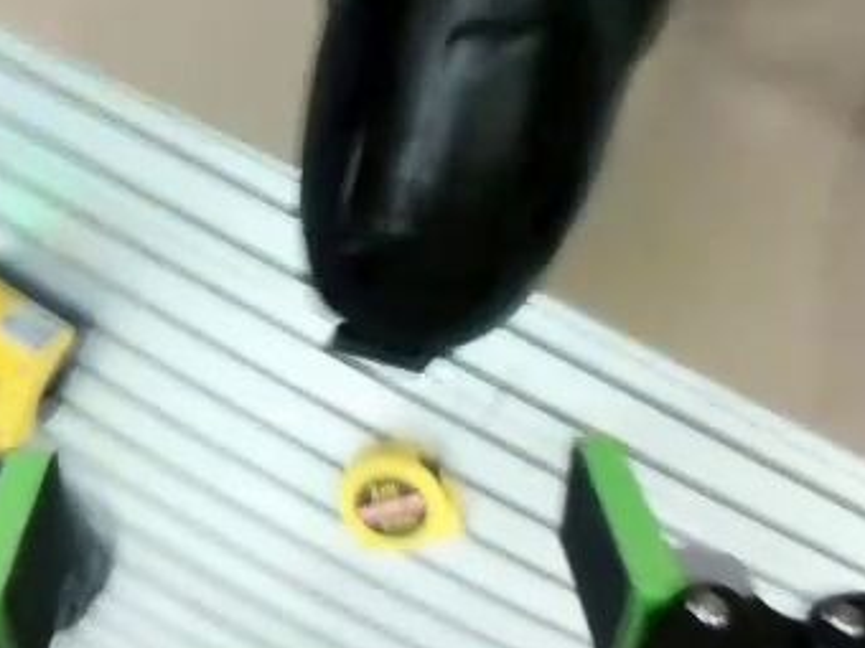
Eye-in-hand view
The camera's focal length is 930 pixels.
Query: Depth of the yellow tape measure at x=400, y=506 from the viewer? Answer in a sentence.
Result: The distance from the camera to the yellow tape measure at x=400, y=506 is 18.2 in.
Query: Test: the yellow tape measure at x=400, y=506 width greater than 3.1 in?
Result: No.
